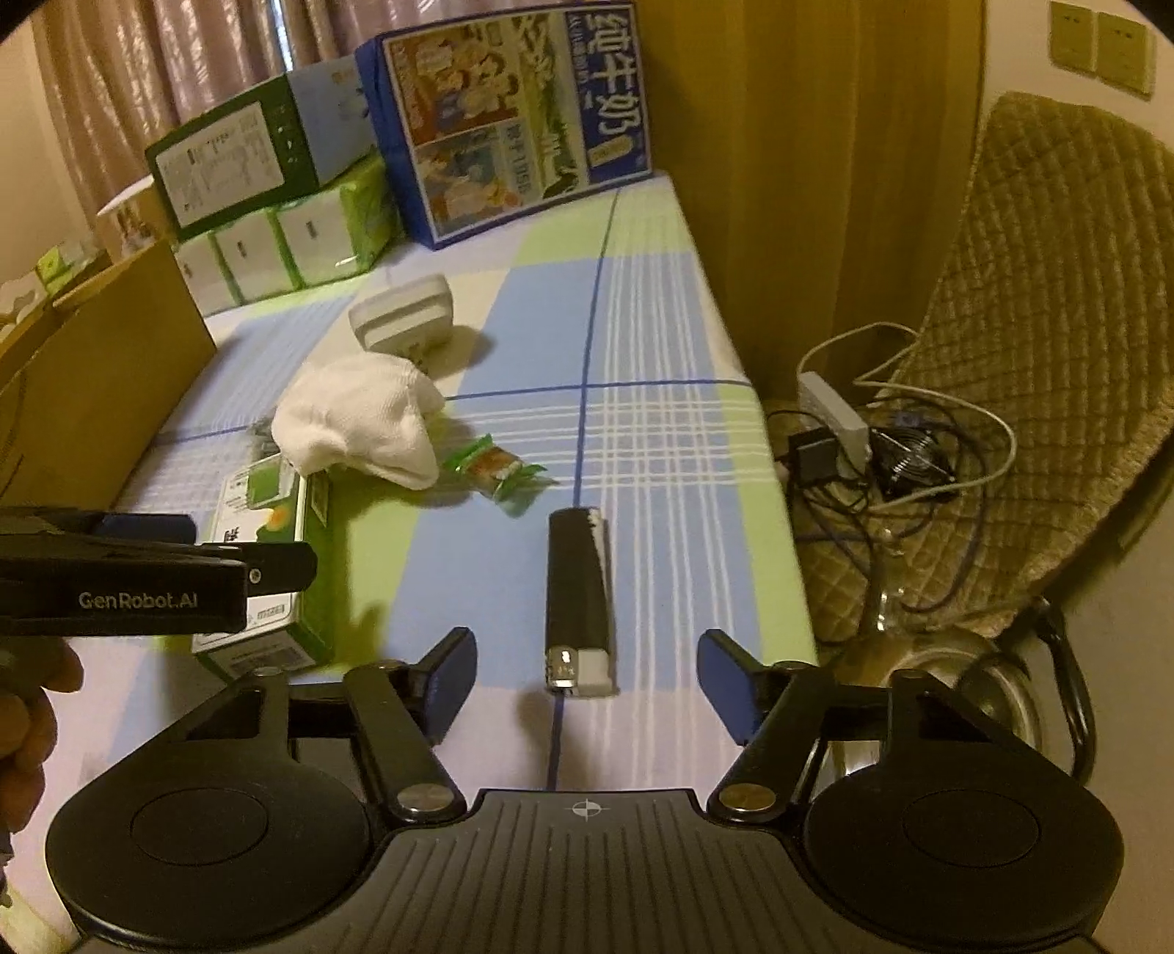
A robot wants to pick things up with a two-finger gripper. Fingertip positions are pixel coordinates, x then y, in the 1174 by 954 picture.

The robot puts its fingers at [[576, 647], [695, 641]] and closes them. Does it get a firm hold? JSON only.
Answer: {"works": false, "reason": "finger_hits_object"}

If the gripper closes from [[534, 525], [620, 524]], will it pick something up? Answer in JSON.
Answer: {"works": true}

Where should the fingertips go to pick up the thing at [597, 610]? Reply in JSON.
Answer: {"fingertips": [[522, 602], [635, 595]]}

